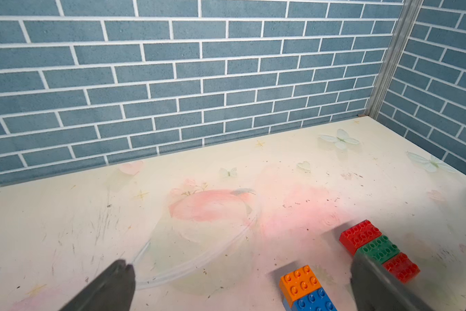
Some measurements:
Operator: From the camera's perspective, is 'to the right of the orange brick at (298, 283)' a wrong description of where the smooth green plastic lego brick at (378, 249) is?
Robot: no
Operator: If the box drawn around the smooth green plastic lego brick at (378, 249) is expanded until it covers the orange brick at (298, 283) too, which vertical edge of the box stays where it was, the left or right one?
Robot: right
